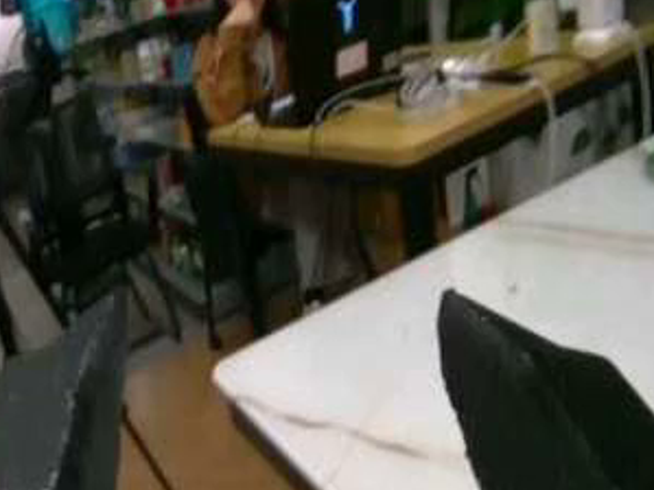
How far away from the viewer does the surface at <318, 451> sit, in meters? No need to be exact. Along the camera's viewing axis, the surface at <318, 451> is 0.61 m out.
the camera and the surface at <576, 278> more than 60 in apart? no
